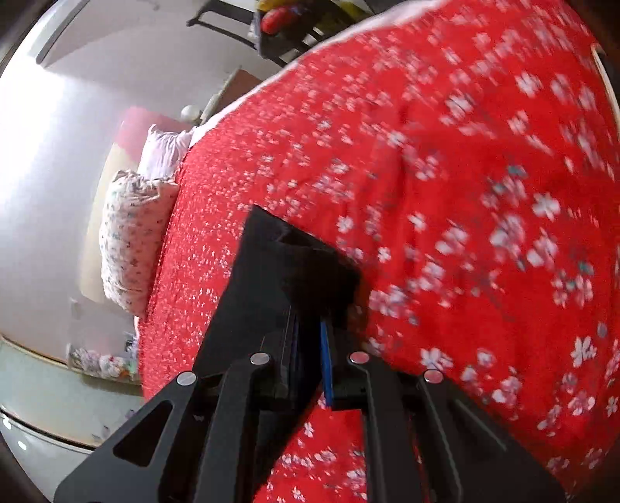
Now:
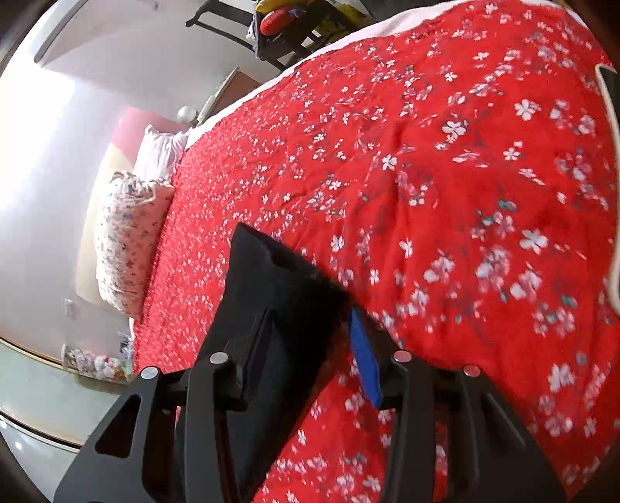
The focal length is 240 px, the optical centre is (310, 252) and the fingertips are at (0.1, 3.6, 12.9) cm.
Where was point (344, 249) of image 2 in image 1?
[352, 229]
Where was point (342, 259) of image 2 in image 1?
[350, 239]
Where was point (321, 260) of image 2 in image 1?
[329, 241]
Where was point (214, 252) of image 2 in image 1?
[219, 244]
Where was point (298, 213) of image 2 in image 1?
[304, 198]
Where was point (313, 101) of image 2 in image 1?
[316, 90]
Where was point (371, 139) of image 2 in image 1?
[375, 122]
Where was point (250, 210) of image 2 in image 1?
[255, 200]
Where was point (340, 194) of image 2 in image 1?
[345, 176]
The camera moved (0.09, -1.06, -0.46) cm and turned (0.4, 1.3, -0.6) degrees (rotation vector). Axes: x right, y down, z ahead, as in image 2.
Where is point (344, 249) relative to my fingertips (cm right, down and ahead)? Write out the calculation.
Same point in image 1: (352, 229)
Lens distortion: small
Corrected for the turn = (352, 229) rotated by (-0.4, -1.3, 0.6) degrees = (347, 231)
Parallax in y = 231 − 249 = -18 px
Pixels from centre = 231 − 252 = -21 px
Depth = (focal length × move down − pixels from centre × move ahead) / parallax = (240 × (-1.06) − (-21) × (-0.46)) / (-18) = (-254.4 − 9.66) / (-18) = -264.06 / (-18) = 14.7 cm
Right of the camera = (x − centre x) × depth / focal length = (344 − 310) × 14.7 / 240 = 2.1 cm
Down from the camera = (y − centre y) × depth / focal length = (249 − 252) × 14.7 / 240 = -0.2 cm
From the fingertips = (right, down, depth) − fingertips = (2.1, -0.2, 14.7) − (0.1, 3.6, 12.9) = (2.0, -3.8, 1.8) cm
Between the fingers? no
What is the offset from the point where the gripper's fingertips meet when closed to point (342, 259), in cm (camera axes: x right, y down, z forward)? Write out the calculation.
Same point in image 1: (350, 239)
Lens distortion: small
Corrected for the turn = (350, 239) rotated by (-0.4, -1.3, 0.6) degrees = (345, 241)
Parallax in y = 241 − 259 = -18 px
Pixels from centre = 241 − 252 = -11 px
Depth = (focal length × move down − pixels from centre × move ahead) / parallax = (240 × (-1.06) − (-11) × (-0.46)) / (-18) = (-254.4 − 5.06) / (-18) = -259.46 / (-18) = 14.4 cm
Right of the camera = (x − centre x) × depth / focal length = (342 − 310) × 14.4 / 240 = 1.9 cm
Down from the camera = (y − centre y) × depth / focal length = (259 − 252) × 14.4 / 240 = 0.4 cm
From the fingertips = (right, down, depth) − fingertips = (1.9, 0.4, 14.4) − (0.1, 3.6, 12.9) = (1.8, -3.2, 1.5) cm
Between the fingers? no
